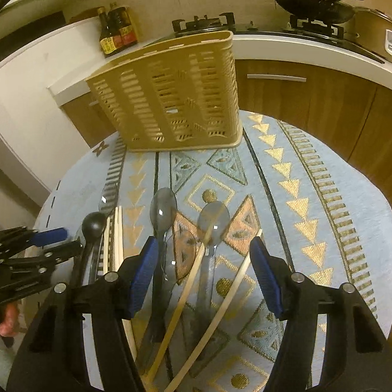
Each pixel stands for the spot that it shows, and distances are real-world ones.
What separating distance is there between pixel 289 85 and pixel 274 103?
6.9cm

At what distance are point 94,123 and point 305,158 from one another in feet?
2.170

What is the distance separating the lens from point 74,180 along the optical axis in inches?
12.07

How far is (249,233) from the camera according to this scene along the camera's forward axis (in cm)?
18.2

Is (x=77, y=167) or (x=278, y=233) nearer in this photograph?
(x=278, y=233)

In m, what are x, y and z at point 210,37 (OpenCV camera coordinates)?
(0.015, -0.198, 0.168)

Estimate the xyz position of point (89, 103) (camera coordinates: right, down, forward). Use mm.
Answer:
(-359, -304, 487)

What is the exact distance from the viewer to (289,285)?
0.217ft

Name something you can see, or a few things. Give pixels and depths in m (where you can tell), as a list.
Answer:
- blue patterned cloth (311,193): 0.186 m
- tan slotted utensil basket (173,99): 0.194 m
- ladle (93,225): 0.211 m
- clear spoon (108,196)
- white counter (311,51)

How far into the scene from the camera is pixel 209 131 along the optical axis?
0.761ft

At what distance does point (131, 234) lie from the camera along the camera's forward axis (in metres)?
0.213

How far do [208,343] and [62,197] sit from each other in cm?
34.1

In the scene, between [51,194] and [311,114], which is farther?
[311,114]

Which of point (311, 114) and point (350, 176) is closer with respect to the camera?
point (350, 176)

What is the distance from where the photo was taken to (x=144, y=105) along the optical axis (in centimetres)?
20.6

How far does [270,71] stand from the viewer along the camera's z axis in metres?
0.334

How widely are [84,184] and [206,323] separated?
291 mm

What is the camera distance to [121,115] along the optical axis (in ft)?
0.752
